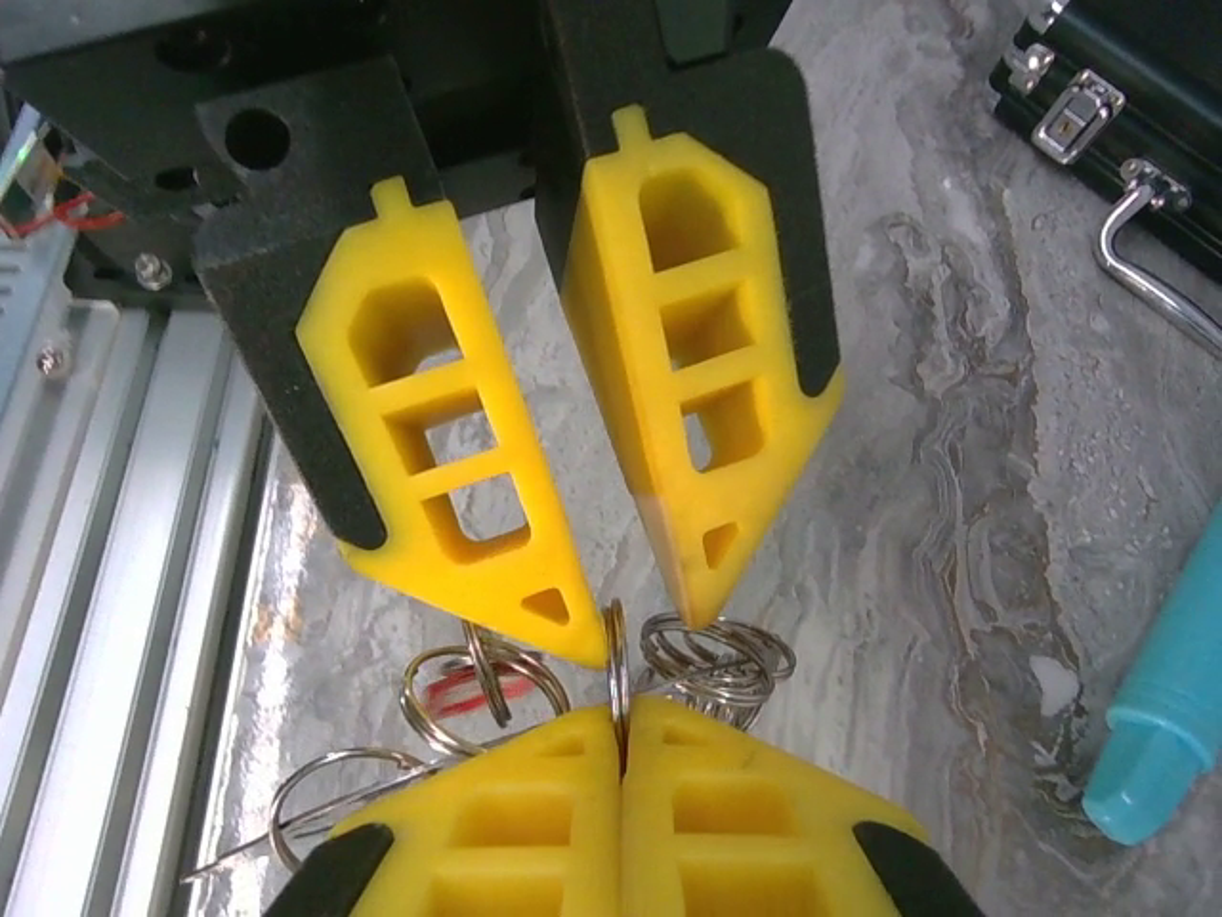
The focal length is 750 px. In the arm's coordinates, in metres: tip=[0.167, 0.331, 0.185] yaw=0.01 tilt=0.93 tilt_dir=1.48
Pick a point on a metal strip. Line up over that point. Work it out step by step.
Metal strip: pixel (69, 864)
Spot straight below the gripper: (554, 806)
Offset right in the picture ≈ -0.144 m
Offset up in the picture ≈ -0.015 m
Picture right, in the arm's axes = (cos(yaw), sin(yaw)) = (cos(0.01), sin(0.01)) = (1.000, 0.010)
Picture up, in the arm's axes = (-sin(yaw), cos(yaw)) = (-0.010, 1.000)
Move = offset right · picture right + offset up · picture up = -0.144 · (1.000, 0.010) + (-0.015) · (-0.010, 1.000) = (-0.144, -0.016) m
Target = tip + move = (0.167, 0.331) + (-0.144, -0.016) = (0.023, 0.315) m
Length of the move = √((-0.144)² + (-0.016)²) = 0.145 m
Lined up already (within 0.02 m)? 0.145 ≥ 0.02, so no
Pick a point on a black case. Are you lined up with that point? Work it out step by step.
Black case: pixel (1110, 85)
Spot straight below the gripper: (554, 806)
Offset right in the picture ≈ 0.252 m
Offset up in the picture ≈ 0.298 m
Picture right, in the arm's axes = (cos(yaw), sin(yaw)) = (cos(0.01), sin(0.01)) = (1.000, 0.010)
Picture up, in the arm's axes = (-sin(yaw), cos(yaw)) = (-0.010, 1.000)
Move = offset right · picture right + offset up · picture up = 0.252 · (1.000, 0.010) + 0.298 · (-0.010, 1.000) = (0.249, 0.301) m
Target = tip + move = (0.167, 0.331) + (0.249, 0.301) = (0.416, 0.632) m
Length of the move = √(0.249² + 0.301²) = 0.391 m
Lined up (within 0.02 m)? 0.391 ≥ 0.02, so no
